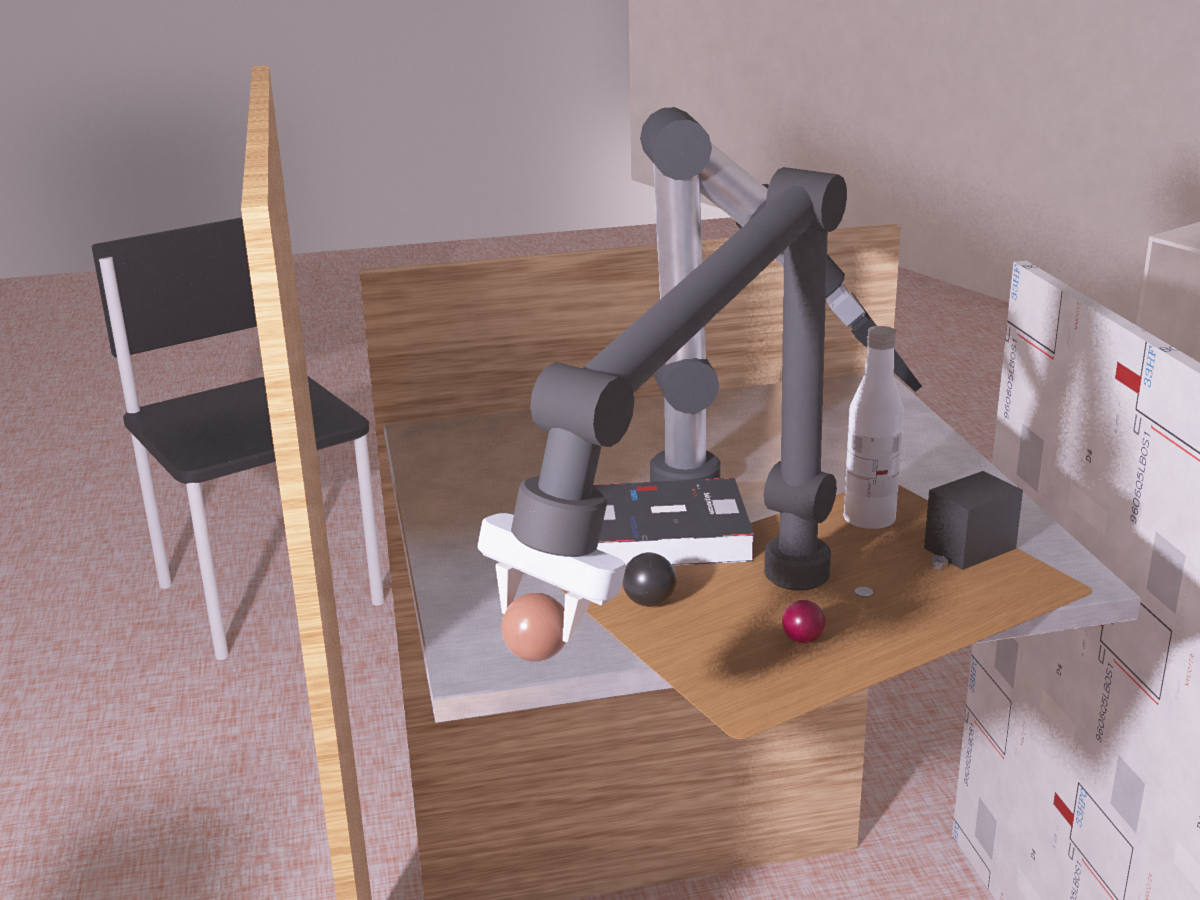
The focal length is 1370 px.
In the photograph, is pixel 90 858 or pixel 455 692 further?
pixel 90 858

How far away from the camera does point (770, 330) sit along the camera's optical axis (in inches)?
77.61

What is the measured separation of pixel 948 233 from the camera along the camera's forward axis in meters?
5.18

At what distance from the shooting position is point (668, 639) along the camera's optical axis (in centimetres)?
138.2

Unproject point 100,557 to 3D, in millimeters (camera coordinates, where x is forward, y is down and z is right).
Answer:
(3451, 270, -1254)

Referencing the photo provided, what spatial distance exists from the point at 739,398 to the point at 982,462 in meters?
0.36

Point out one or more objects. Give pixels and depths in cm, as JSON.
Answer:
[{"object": "ball", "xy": [534, 627], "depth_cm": 106.2}, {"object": "book", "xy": [677, 521], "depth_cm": 153.8}]

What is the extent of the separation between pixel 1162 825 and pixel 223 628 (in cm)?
197.3

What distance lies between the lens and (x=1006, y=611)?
55.66 inches

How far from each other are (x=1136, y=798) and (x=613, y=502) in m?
0.85

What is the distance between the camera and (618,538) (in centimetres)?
150.6

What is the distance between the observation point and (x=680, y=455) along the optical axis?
1650 mm

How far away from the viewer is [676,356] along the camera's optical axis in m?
1.60

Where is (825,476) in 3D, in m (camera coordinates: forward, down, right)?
(1.419, 0.027, 0.233)

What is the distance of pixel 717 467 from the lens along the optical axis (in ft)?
5.46

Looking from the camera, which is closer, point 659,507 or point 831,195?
point 831,195

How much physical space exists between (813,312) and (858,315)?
0.28 meters

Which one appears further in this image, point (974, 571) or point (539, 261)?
point (539, 261)
